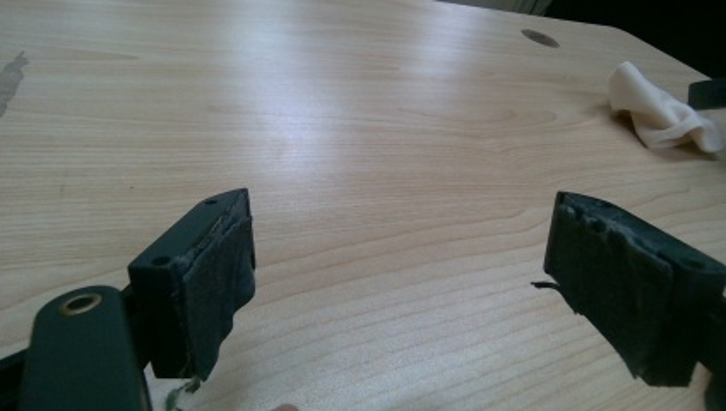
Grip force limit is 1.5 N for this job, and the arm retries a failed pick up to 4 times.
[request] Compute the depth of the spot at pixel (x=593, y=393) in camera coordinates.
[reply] 13.3 centimeters
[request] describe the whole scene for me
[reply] A wrist or gripper camera looks across a light wood-grain tabletop, with two dark padded gripper fingers held open in the foreground. A crumpled pale cloth-like item lies toward the upper right, and there is a dark oval spot near the far edge. The space between the fingers looks empty apart from the table.
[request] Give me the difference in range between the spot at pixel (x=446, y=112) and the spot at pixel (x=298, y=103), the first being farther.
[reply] 3.5 centimeters
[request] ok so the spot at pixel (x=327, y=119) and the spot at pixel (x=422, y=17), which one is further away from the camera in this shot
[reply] the spot at pixel (x=422, y=17)
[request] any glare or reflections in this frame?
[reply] Yes, there are soft whitish reflections on the surface toward the top of the frame.
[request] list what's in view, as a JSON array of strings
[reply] ["light wood-grain tabletop", "two dark gripper fingers", "crumpled pale fabric-like item", "dark oval spot on the table", "worn patch on the table"]
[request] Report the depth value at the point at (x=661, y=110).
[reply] 29.1 centimeters
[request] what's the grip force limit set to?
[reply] 1.5 N
